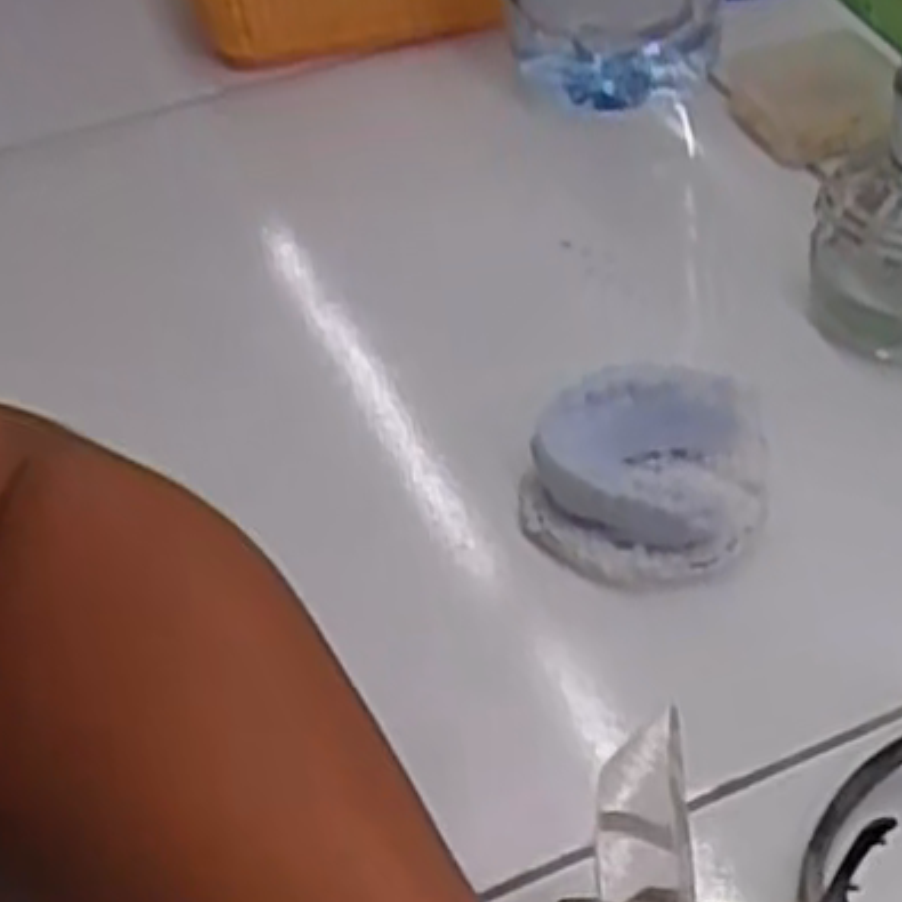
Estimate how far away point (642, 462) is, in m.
0.437
